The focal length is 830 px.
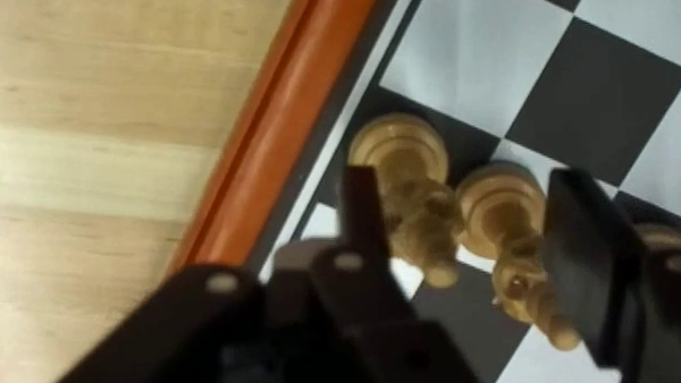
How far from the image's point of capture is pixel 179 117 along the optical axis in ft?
0.821

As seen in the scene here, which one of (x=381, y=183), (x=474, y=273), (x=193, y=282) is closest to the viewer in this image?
(x=193, y=282)

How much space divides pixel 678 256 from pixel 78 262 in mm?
194

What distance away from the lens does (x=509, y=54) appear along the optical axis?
0.744 ft

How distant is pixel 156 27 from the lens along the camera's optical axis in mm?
239

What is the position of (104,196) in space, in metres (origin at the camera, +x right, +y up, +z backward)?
(-0.074, -0.001, -0.260)

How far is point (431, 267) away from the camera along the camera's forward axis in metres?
0.175

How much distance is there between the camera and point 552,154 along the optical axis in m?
0.240

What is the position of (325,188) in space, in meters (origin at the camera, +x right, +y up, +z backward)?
(-0.004, 0.001, -0.238)

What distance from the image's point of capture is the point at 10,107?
24.7 centimetres

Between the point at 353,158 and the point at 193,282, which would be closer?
the point at 193,282

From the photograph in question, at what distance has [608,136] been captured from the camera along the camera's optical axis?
0.238 metres

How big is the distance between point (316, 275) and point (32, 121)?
15.8 centimetres

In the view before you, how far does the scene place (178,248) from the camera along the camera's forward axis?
10.31 inches

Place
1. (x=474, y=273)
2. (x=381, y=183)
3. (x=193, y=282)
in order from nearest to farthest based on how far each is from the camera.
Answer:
(x=193, y=282) → (x=381, y=183) → (x=474, y=273)

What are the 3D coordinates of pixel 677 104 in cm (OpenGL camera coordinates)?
(9.5, 2.5, -23.6)

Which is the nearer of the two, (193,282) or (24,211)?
(193,282)

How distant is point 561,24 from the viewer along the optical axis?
224mm

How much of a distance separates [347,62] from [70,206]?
10.2 centimetres

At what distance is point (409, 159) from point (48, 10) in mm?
112

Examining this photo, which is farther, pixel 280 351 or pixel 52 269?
pixel 52 269

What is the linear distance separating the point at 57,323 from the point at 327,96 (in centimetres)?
12.3

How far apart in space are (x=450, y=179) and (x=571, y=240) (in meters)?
0.083
